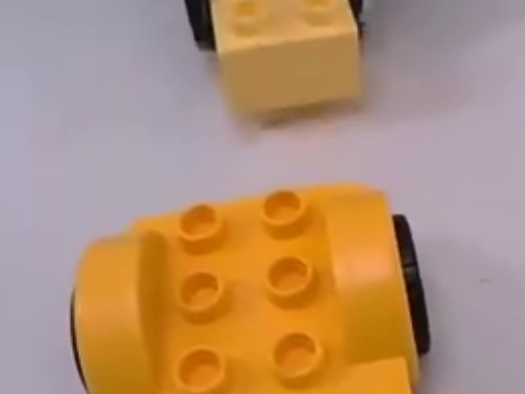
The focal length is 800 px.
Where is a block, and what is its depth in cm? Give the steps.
Location: (285, 29)
Endpoints: (214, 41), (357, 22)
Size in the image = sqrt((357 - 214)^2 + (41 - 22)^2) = 144 px
True size ≈ 3.2 cm
Depth = focal length * true size / size in the image = 800 * 3.2 / 144 = 17.8 cm
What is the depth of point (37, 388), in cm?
16.1
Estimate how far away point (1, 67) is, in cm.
22.7
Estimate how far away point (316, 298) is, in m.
0.139
